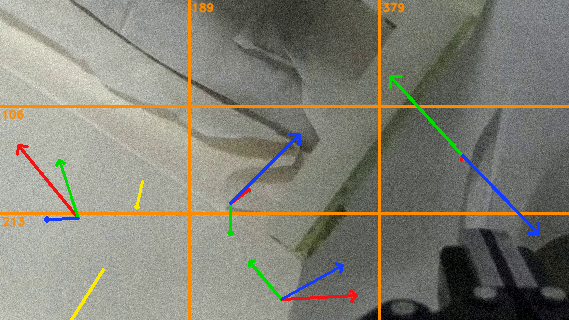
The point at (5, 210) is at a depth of 12 inches.
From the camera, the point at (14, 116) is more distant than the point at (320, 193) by 2 inches.
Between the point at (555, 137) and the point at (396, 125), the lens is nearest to the point at (396, 125).
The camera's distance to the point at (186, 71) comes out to 13 inches.
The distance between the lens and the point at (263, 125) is 12 inches.
